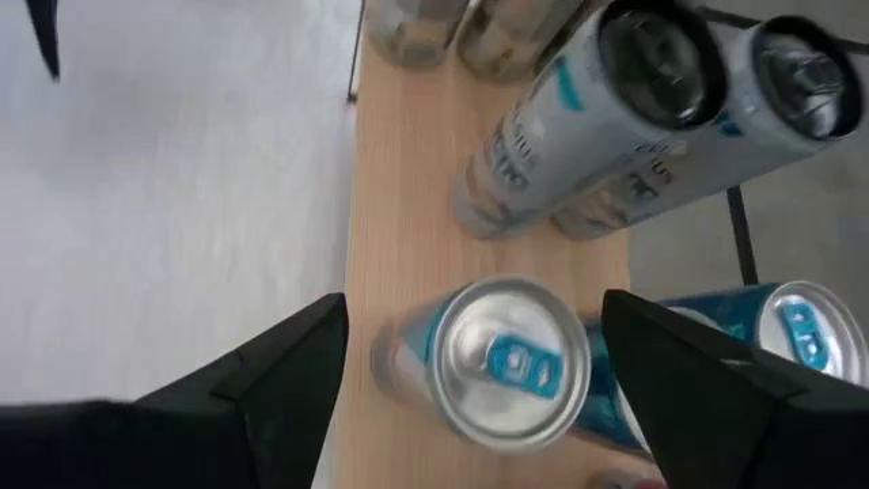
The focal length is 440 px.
### Poking the soda can near (484, 357) so it drifts toward the blue-labelled can near (789, 317): right or left side, as the camera sees it?
Left

### If the image were flipped top-to-bottom, would the blue-labelled can near (789, 317) lie to the right or left of the soda can near (484, 357)?
Right

